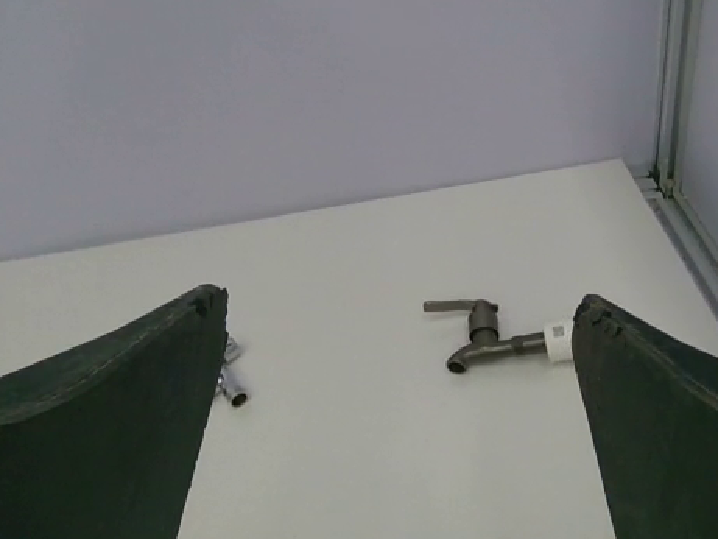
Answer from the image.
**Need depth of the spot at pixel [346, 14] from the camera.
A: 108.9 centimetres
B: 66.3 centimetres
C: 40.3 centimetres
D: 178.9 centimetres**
B

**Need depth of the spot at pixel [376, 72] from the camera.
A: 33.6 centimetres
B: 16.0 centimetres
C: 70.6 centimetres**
C

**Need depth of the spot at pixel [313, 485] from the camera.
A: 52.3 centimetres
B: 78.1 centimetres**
A

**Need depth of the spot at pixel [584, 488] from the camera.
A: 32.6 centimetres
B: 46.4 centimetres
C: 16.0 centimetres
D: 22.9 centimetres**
B

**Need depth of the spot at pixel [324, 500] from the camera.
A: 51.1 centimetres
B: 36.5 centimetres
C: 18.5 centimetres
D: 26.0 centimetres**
A

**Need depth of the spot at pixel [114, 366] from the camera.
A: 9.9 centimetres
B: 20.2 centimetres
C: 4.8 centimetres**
A

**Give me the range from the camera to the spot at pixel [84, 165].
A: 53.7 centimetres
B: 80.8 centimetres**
B

